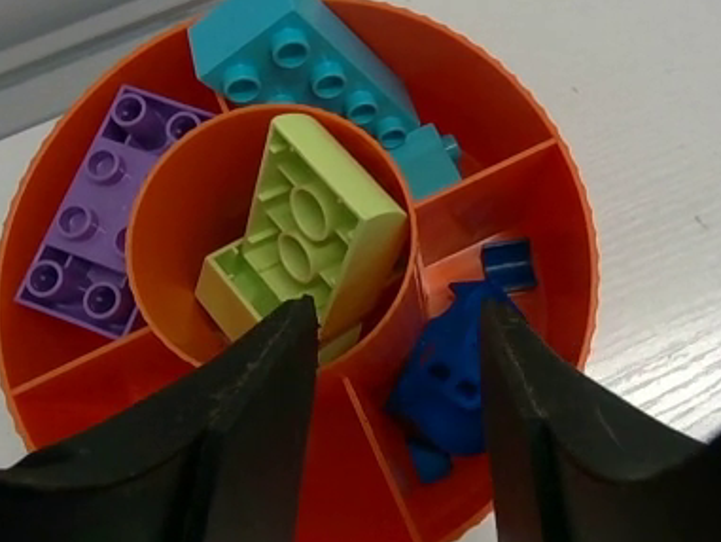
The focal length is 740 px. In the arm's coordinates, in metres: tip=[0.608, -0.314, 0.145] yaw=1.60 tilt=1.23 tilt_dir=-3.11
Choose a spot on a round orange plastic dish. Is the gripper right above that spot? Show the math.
Round orange plastic dish: at (371, 520)
Going straight down, the gripper lands at: (398, 339)
Gap right in the image ~ -0.007 m
Gap up in the image ~ -0.039 m
Image right, in the arm's axes = (cos(yaw), sin(yaw)) = (cos(1.60), sin(1.60)) = (-0.029, 1.000)
Image up, in the arm's axes = (-sin(yaw), cos(yaw)) = (-1.000, -0.029)
Move = gap right * image right + gap up * image up = -0.007 * (-0.029, 1.000) + (-0.039) * (-1.000, -0.029) = (0.039, -0.006) m
Target = tip + move = (0.608, -0.314) + (0.039, -0.006) = (0.647, -0.320) m
Distance to move = sqrt(0.039**2 + (-0.006)**2) = 0.039 m
Lined up (within 0.02 m)? 0.039 >= 0.02, so no
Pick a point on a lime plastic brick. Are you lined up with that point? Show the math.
Lime plastic brick: at (326, 234)
Going straight down, the gripper lands at: (398, 339)
Gap right in the image ~ -0.014 m
Gap up in the image ~ 0.019 m
Image right, in the arm's axes = (cos(yaw), sin(yaw)) = (cos(1.60), sin(1.60)) = (-0.029, 1.000)
Image up, in the arm's axes = (-sin(yaw), cos(yaw)) = (-1.000, -0.029)
Move = gap right * image right + gap up * image up = -0.014 * (-0.029, 1.000) + 0.019 * (-1.000, -0.029) = (-0.019, -0.015) m
Target = tip + move = (0.608, -0.314) + (-0.019, -0.015) = (0.589, -0.329) m
Distance to move = sqrt((-0.019)**2 + (-0.015)**2) = 0.024 m
Lined up (within 0.02 m)? 0.024 >= 0.02, so no
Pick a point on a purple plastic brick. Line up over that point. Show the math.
Purple plastic brick: at (76, 283)
Going straight down, the gripper lands at: (398, 339)
Gap right in the image ~ -0.083 m
Gap up in the image ~ 0.017 m
Image right, in the arm's axes = (cos(yaw), sin(yaw)) = (cos(1.60), sin(1.60)) = (-0.029, 1.000)
Image up, in the arm's axes = (-sin(yaw), cos(yaw)) = (-1.000, -0.029)
Move = gap right * image right + gap up * image up = -0.083 * (-0.029, 1.000) + 0.017 * (-1.000, -0.029) = (-0.015, -0.083) m
Target = tip + move = (0.608, -0.314) + (-0.015, -0.083) = (0.593, -0.397) m
Distance to move = sqrt((-0.015)**2 + (-0.083)**2) = 0.084 m
Lined up already (within 0.02 m)? 0.084 >= 0.02, so no
